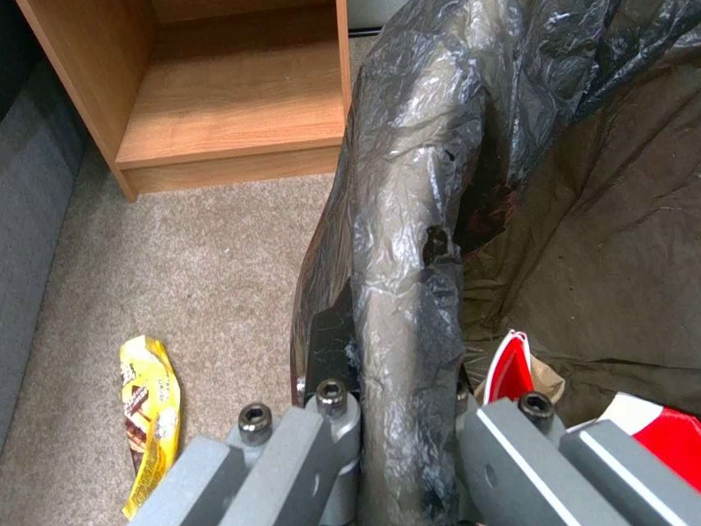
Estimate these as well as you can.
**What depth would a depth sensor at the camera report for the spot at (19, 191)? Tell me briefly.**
In camera coordinates, the spot at (19, 191) has a depth of 50.3 centimeters.

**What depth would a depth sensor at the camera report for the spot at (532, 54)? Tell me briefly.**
In camera coordinates, the spot at (532, 54) has a depth of 12.5 centimeters.

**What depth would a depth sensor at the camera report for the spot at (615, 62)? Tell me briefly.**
In camera coordinates, the spot at (615, 62) has a depth of 13.8 centimeters.

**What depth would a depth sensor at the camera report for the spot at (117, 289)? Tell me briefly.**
In camera coordinates, the spot at (117, 289) has a depth of 56.1 centimeters.

